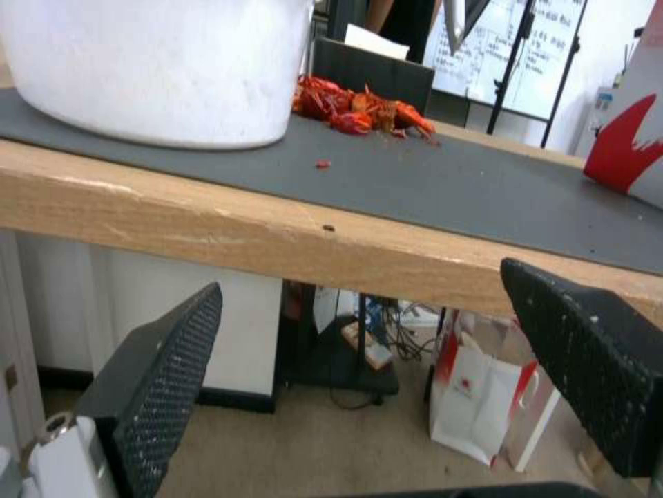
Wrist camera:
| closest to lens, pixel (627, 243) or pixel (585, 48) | pixel (627, 243) |
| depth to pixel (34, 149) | 16 cm |
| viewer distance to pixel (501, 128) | 269 cm |
